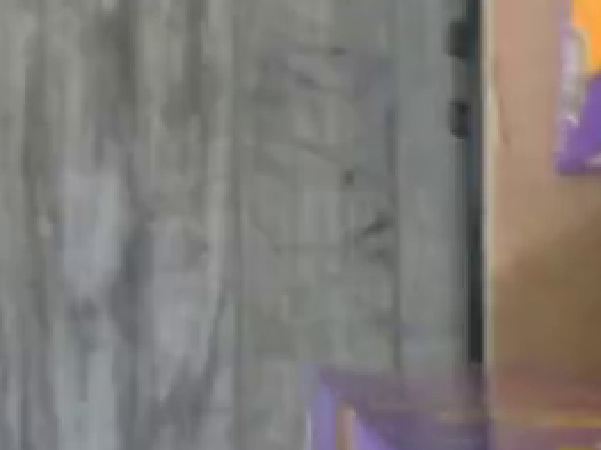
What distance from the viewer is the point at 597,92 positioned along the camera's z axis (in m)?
0.30

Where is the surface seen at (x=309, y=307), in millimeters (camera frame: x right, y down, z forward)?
(3, 24, 404)

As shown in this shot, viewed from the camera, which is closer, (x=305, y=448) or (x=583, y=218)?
(x=583, y=218)

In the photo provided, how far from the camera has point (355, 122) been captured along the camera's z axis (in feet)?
1.34

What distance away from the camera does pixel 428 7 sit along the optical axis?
1.348ft

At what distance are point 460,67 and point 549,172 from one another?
3.09 inches

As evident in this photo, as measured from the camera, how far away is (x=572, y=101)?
12.66 inches

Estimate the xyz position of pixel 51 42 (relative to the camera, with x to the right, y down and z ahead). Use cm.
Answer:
(-7.3, -5.4, 40.5)

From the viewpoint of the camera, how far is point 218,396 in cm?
40.1

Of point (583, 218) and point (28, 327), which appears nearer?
point (583, 218)

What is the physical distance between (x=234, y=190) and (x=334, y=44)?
0.172ft

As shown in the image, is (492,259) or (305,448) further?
(305,448)

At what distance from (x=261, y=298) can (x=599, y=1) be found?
148 mm

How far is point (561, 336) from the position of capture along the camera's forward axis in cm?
33.9

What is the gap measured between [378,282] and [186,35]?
0.09 metres

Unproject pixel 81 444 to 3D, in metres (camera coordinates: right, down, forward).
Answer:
(-0.064, 0.064, 0.398)

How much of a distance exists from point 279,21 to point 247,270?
7.4 centimetres

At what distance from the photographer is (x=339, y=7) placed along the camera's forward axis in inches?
16.13

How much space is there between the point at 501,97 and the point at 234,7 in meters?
0.10

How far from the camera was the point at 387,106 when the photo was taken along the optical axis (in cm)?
40.9

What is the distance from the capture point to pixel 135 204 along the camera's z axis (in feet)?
1.32
